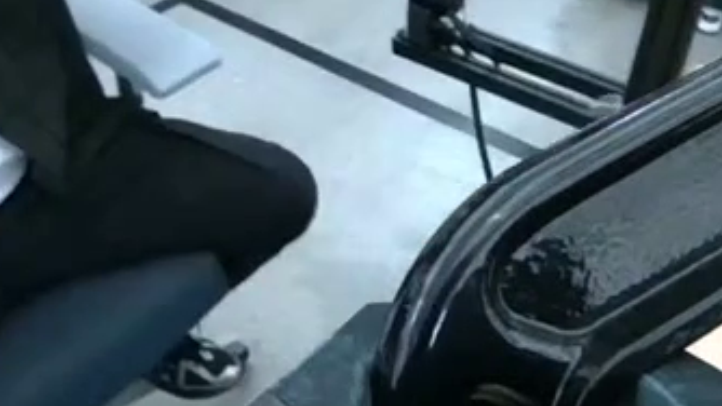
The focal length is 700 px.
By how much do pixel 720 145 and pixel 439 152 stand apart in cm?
191.7

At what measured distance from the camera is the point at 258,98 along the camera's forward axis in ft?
7.177

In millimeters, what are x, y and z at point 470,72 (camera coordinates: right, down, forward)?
(115, -137, 728)

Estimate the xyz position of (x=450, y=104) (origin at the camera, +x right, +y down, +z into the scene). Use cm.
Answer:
(28.0, -30.3, 215.3)

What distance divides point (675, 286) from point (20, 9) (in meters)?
0.822

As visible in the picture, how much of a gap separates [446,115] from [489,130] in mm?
150

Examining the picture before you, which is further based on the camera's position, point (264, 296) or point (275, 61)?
point (275, 61)

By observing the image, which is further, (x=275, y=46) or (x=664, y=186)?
(x=275, y=46)

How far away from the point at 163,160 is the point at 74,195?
12.8 centimetres

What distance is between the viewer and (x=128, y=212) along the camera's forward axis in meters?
0.907

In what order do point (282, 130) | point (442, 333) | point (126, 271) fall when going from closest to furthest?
point (442, 333) → point (126, 271) → point (282, 130)

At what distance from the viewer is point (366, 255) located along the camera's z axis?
170.8 centimetres

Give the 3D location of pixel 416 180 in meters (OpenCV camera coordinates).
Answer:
(0.153, -0.061, 1.906)

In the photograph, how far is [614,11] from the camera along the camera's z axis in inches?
101.03

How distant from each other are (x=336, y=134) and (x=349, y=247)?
448 millimetres

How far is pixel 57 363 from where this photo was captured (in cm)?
82.2

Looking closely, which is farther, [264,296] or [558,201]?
[264,296]

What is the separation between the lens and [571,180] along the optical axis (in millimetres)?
82

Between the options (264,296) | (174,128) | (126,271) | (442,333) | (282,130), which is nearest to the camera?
(442,333)

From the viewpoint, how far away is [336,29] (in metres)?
2.496

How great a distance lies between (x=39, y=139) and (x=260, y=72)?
154.0 cm

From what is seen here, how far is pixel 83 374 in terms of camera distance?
835 millimetres

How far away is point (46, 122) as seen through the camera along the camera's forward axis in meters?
0.804
